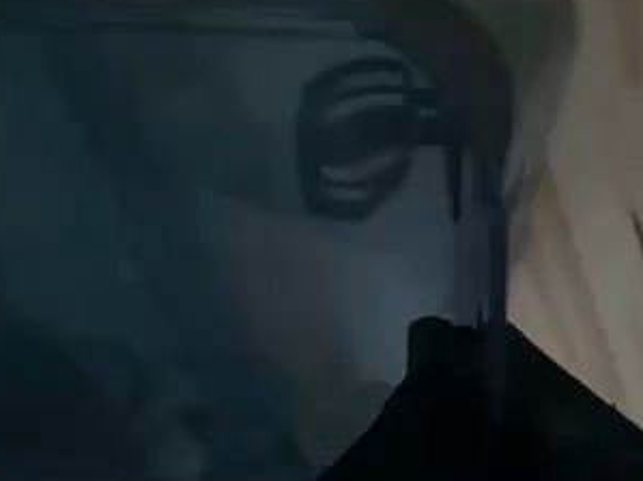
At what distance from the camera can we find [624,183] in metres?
0.193

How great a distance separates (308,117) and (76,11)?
81 millimetres

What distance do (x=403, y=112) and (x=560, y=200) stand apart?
0.055 m

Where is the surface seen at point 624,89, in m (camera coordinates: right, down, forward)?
(0.083, -0.042, 0.181)

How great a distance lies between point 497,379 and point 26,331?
212 millimetres

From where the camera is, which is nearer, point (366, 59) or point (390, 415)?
point (390, 415)

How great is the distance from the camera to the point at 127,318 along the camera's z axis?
24.5 cm

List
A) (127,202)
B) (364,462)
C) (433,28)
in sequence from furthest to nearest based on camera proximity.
(127,202) > (433,28) > (364,462)

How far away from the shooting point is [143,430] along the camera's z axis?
0.252 metres

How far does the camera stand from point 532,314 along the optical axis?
0.754ft

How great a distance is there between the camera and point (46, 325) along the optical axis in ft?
0.832

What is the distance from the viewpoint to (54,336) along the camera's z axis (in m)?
0.253

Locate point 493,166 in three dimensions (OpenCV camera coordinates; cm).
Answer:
(5.3, -2.3, 20.8)

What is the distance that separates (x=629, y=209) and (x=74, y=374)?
19.3 cm

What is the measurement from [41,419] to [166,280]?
7.3 cm

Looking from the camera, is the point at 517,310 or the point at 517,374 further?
the point at 517,310

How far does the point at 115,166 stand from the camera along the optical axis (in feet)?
0.774

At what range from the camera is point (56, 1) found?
0.231 metres

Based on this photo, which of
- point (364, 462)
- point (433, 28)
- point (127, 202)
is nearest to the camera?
point (364, 462)

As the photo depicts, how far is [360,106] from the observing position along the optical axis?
21.0cm

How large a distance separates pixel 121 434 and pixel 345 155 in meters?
0.127

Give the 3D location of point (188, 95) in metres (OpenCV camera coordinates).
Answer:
(-0.040, -0.045, 0.224)
